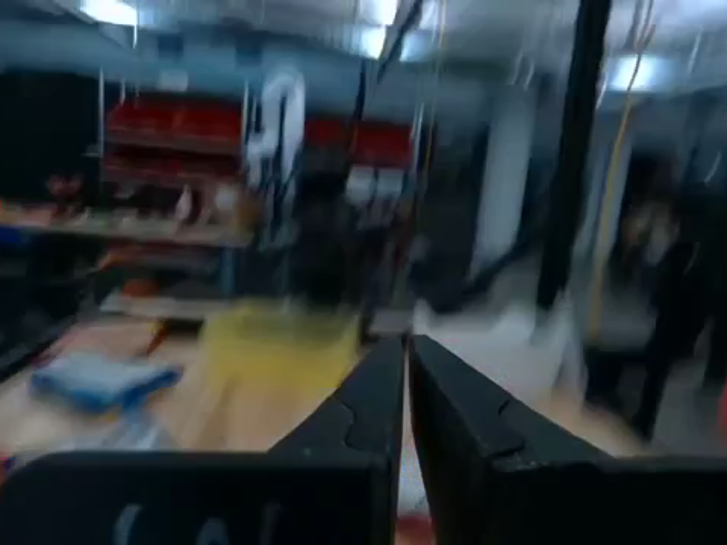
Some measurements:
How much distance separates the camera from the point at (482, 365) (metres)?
Maybe 0.64 meters.

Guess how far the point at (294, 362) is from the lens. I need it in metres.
It's 0.62 meters away.

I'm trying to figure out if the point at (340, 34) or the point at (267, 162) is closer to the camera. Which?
The point at (267, 162) is nearer the lens.

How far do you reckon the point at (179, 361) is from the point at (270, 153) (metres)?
Roughly 2.21 meters in a straight line.

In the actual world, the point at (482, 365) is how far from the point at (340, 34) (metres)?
Straight line: 3.98 meters.

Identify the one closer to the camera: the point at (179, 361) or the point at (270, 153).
The closer one is the point at (179, 361).

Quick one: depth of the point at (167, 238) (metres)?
Approximately 2.77 meters.

